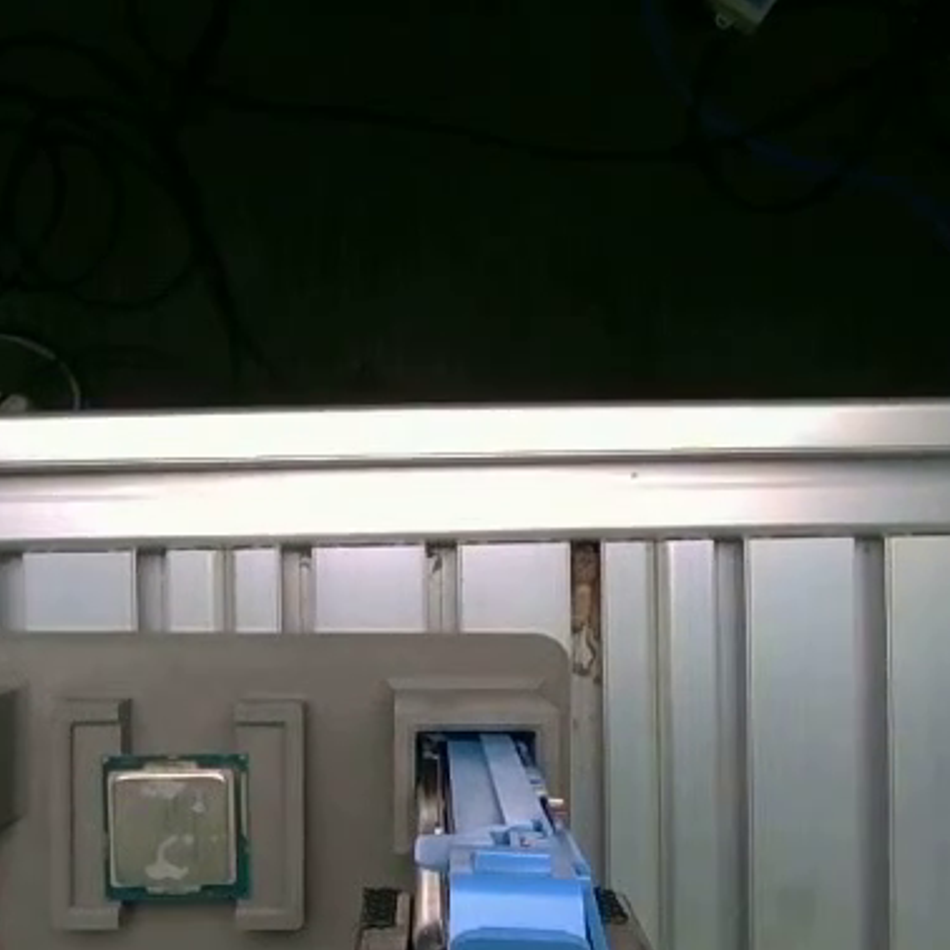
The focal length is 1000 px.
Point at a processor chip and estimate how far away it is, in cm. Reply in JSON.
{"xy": [174, 808], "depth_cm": 25.4}
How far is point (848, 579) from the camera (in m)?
0.279
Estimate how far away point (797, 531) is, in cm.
27.9
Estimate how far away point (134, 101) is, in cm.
111.0
